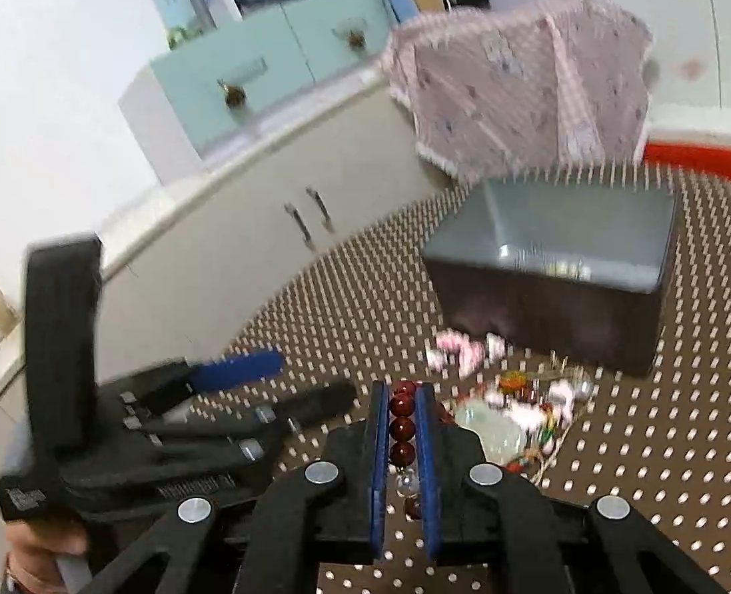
<question>How much further away from here is the point at (547,165) than the point at (610,179) (cm)? Round it.</question>
<answer>56 cm.</answer>
<question>How much further away from here is the point at (160,70) than the point at (334,537) (cm)? Round it.</question>
<answer>63 cm.</answer>
<question>How much further away from here is the point at (310,337) than the point at (489,406) (cm)? Round it.</question>
<answer>13 cm.</answer>
<question>Distance, the point at (574,129) to the point at (610,179) (cm)? Round it.</question>
<answer>53 cm.</answer>
<question>How far is the point at (160,70) located from the point at (334,537) (cm)? Round it.</question>
<answer>92 cm.</answer>
<question>How far is it from the point at (310,337) over to the point at (489,406) (cm)? Round it.</question>
<answer>17 cm.</answer>
<question>What's the distance to the point at (574,129) from the camera position (cm)? Round it.</question>
<answer>76 cm.</answer>
